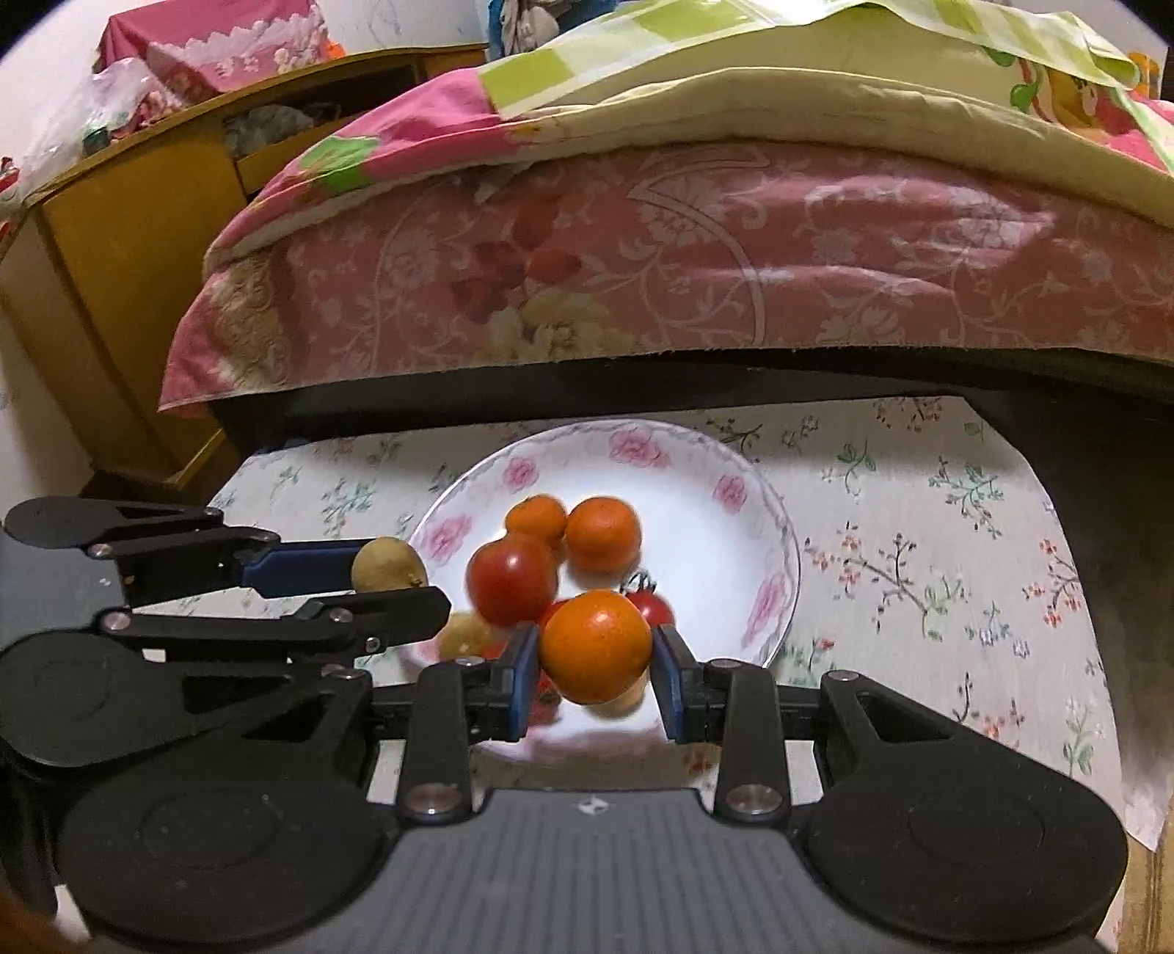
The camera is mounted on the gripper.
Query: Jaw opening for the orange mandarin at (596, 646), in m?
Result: 0.028 m.
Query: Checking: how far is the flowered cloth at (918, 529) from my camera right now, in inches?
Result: 9.6 in.
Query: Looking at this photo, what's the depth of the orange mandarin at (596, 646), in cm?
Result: 13.1 cm.
